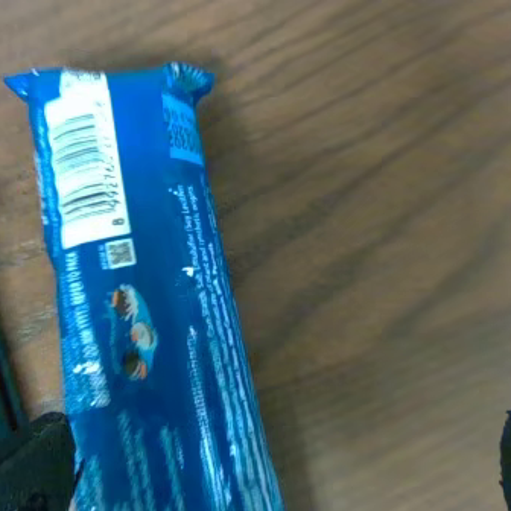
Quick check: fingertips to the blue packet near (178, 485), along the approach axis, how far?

0.6 cm

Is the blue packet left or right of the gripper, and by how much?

left 2.2 cm

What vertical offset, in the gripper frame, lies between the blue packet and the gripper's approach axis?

down 1.5 cm

